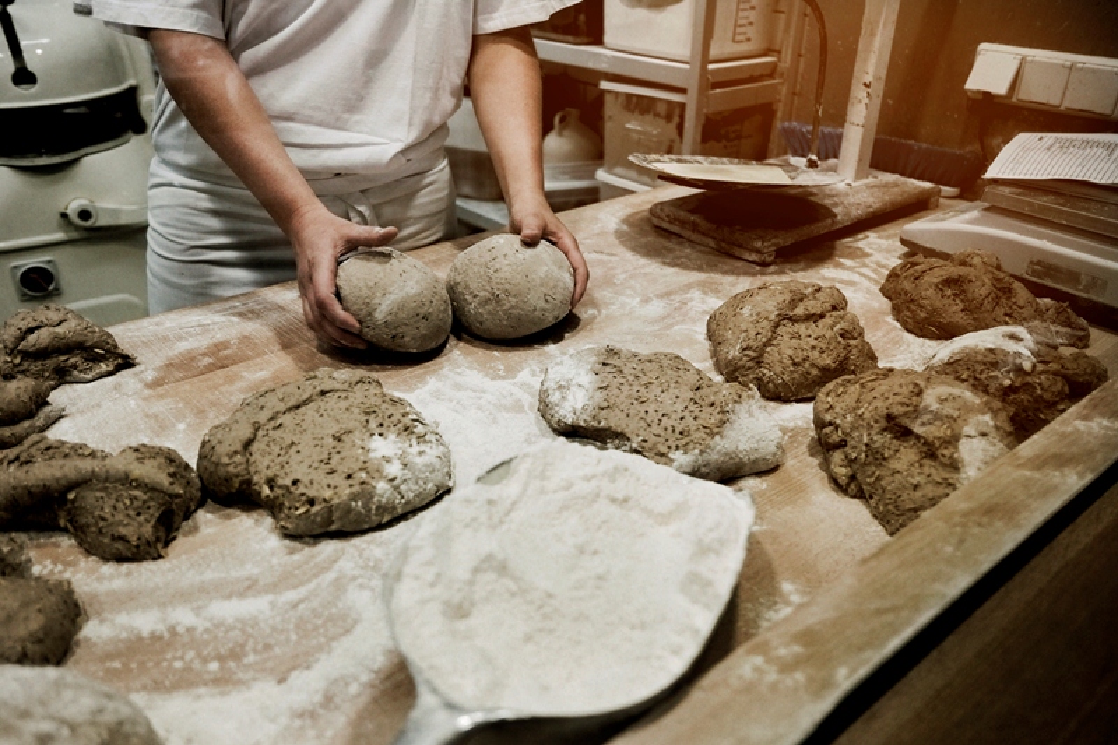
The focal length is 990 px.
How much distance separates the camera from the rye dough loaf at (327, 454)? Close to 83.4 cm.
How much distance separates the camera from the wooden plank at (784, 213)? Close to 129.8 cm.
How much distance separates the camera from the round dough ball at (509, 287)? Close to 103.3 cm.
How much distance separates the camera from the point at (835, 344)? Close to 98.2 cm.
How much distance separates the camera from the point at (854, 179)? Close to 143.9 cm.
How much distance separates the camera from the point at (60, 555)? Close to 79.6 cm.
